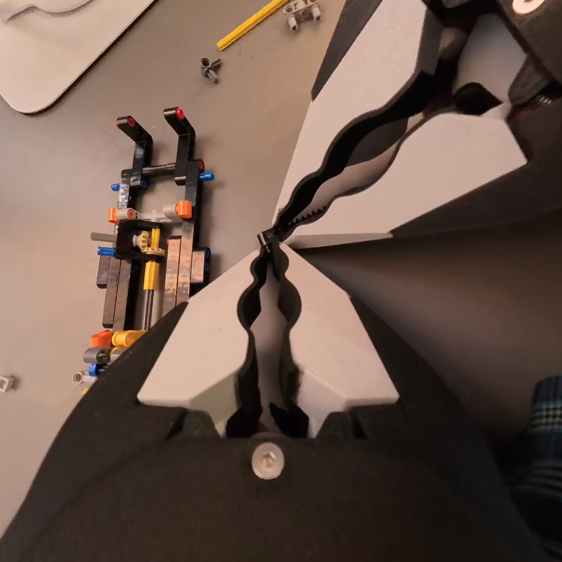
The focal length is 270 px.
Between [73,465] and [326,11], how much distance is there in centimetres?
25.8

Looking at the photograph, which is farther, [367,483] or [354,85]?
[354,85]

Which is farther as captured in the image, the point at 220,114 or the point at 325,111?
the point at 220,114

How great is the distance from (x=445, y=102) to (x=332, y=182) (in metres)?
0.064

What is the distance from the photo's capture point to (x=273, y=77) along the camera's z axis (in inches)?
6.84

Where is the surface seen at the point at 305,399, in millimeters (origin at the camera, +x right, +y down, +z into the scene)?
(6, 31, 71)

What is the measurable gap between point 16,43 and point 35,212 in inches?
6.16

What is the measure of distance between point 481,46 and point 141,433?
13.9 centimetres

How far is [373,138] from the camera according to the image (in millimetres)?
128

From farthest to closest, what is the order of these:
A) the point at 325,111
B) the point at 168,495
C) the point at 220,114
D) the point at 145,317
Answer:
the point at 220,114, the point at 145,317, the point at 325,111, the point at 168,495

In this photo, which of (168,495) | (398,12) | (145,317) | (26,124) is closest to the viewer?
(168,495)

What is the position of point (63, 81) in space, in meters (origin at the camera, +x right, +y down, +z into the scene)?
(-0.168, -0.154, 0.195)

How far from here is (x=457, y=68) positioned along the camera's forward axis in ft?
0.305

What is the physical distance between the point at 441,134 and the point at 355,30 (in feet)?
0.147

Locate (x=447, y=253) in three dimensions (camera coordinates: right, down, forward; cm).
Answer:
(8.6, -1.4, 14.3)

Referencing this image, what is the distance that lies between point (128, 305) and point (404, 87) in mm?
165

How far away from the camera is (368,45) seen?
86 millimetres

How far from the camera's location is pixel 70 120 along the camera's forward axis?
192 millimetres

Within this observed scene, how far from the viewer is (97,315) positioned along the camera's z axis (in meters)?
0.164

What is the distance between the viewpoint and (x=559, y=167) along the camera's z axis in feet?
0.227

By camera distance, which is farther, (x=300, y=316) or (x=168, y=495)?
(x=300, y=316)

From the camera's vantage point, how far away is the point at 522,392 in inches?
5.07

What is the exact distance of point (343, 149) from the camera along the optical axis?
0.362 ft
